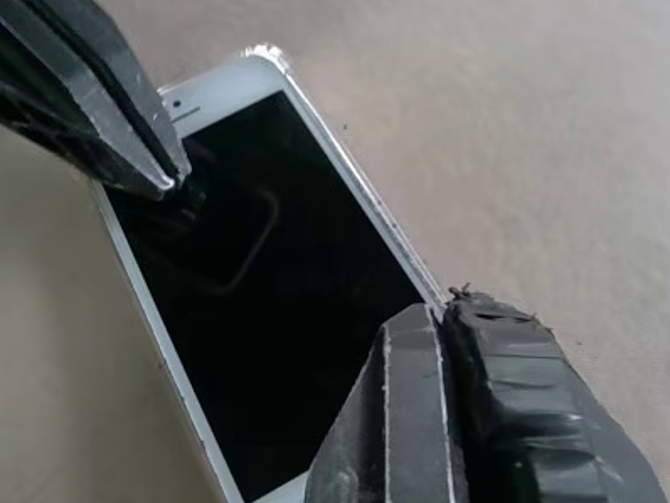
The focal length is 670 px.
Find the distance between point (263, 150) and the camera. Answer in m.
approx. 0.170 m
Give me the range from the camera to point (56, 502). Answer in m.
approx. 0.145 m
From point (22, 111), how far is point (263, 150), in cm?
approx. 5.5 cm
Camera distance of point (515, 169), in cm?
approx. 16.7 cm
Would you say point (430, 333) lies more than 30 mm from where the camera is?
yes
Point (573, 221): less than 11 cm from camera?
no
